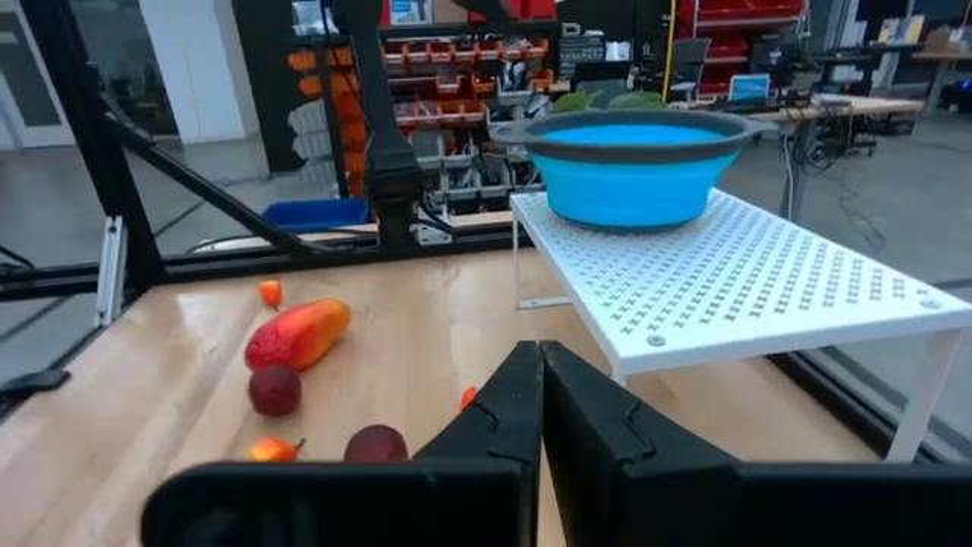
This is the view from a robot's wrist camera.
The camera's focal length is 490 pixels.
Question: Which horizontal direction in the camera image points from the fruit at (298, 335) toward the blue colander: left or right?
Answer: right

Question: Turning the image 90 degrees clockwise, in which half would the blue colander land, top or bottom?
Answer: bottom

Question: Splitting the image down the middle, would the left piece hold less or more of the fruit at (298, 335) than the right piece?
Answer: more

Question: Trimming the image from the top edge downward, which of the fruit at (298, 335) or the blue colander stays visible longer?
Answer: the fruit

